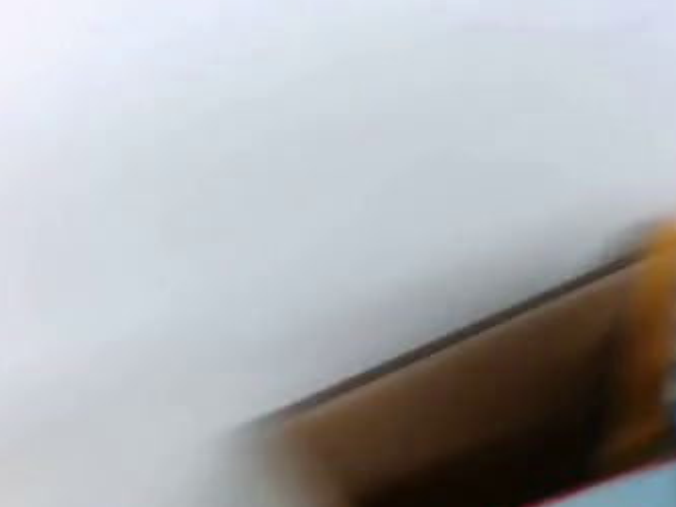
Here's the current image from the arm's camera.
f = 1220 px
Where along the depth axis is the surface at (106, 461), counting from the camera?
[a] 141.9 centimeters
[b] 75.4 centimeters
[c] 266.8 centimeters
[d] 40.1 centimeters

[d] 40.1 centimeters

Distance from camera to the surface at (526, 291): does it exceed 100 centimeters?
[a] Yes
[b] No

[b] No

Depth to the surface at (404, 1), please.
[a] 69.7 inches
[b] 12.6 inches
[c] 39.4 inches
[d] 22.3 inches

[b] 12.6 inches

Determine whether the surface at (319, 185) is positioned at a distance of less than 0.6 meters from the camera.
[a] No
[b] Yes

[b] Yes

